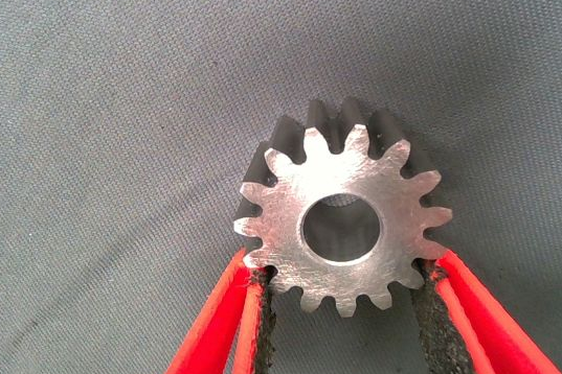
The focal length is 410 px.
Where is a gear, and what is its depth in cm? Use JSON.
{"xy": [356, 160], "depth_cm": 7.1}
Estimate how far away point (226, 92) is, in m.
0.094
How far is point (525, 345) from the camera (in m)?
0.061
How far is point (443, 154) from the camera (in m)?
0.097
